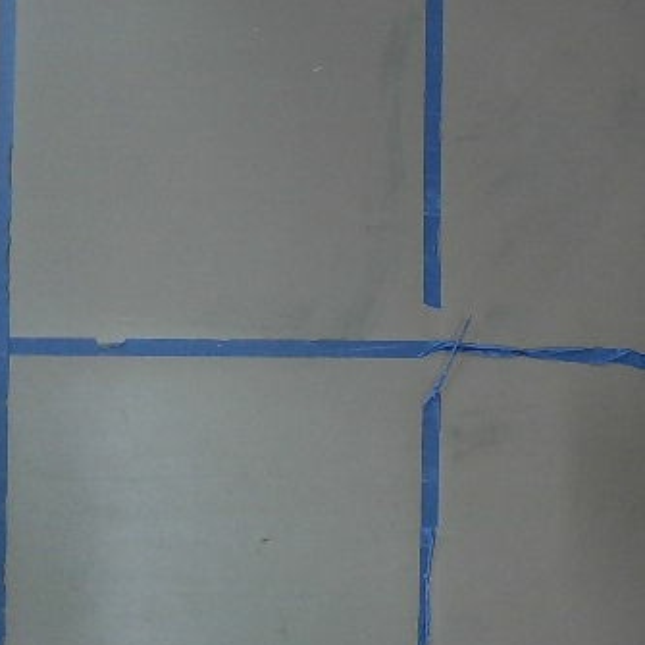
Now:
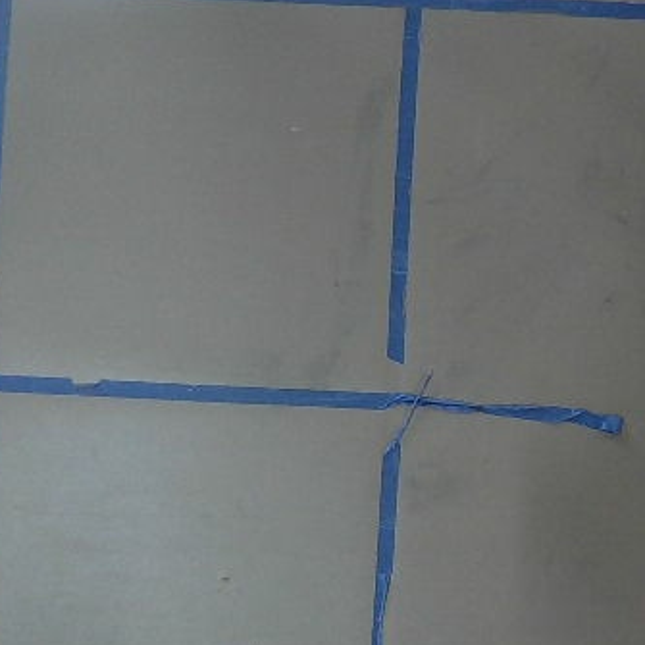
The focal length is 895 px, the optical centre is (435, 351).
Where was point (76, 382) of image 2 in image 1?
[100, 342]
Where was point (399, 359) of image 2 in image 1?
[436, 304]
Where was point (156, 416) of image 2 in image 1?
[186, 374]
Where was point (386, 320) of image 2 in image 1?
[420, 264]
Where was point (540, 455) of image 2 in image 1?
[586, 398]
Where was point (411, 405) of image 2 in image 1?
[450, 351]
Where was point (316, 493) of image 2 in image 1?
[355, 447]
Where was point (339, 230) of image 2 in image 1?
[368, 172]
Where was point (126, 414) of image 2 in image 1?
[154, 373]
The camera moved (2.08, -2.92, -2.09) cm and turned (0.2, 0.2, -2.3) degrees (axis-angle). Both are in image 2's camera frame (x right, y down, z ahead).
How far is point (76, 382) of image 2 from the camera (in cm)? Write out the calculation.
Match in image 1: (100, 342)
Lens distortion: small
Without the rotation = (100, 342) rotated by (-0.2, -0.2, 2.3) degrees = (97, 332)
Disparity in y = 332 - 382 = -50 px
Pixels from centre = 332 - 351 = -19 px
Depth = (focal length * move down - pixels from centre * move ahead) / disparity = (895 * (-2.92) - (-19) * (-2.09)) / (-50) = (-2613.4 - 39.71) / (-50) = -2653.11 / (-50) = 53.1 cm
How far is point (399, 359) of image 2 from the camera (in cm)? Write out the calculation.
Match in image 1: (436, 304)
Lens distortion: small
Without the rotation = (436, 304) rotated by (-0.2, -0.2, 2.3) degrees = (435, 307)
Disparity in y = 307 - 359 = -52 px
Pixels from centre = 307 - 351 = -44 px
Depth = (focal length * move down - pixels from centre * move ahead) / disparity = (895 * (-2.92) - (-44) * (-2.09)) / (-52) = (-2613.4 - 91.96) / (-52) = -2705.36 / (-52) = 52.0 cm
